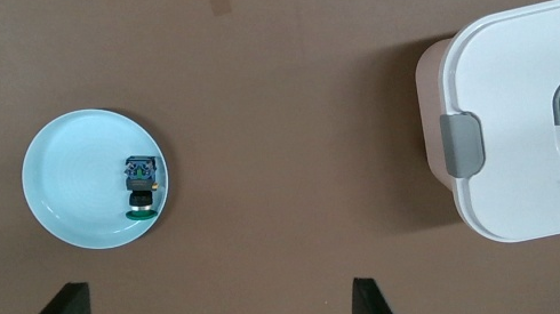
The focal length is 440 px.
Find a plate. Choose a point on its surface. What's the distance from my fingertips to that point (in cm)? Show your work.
Where the fingertips would meet: pixel (223, 287), depth ~ 16.4 cm
Plate: pixel (73, 178), depth ~ 57.4 cm
Forward = object depth - fingertip depth = 57.4 - 16.4 = 41.0 cm
Right of the fingertips ~ -22.1 cm
Down from the fingertips ~ 1.4 cm
Total distance = sqrt(forward**2 + right**2 + down**2) = sqrt(41.0**2 + (-22.1)**2 + 1.4**2) = 46.6 cm
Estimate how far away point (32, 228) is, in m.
0.585
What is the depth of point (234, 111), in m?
0.573
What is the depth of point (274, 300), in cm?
61.5
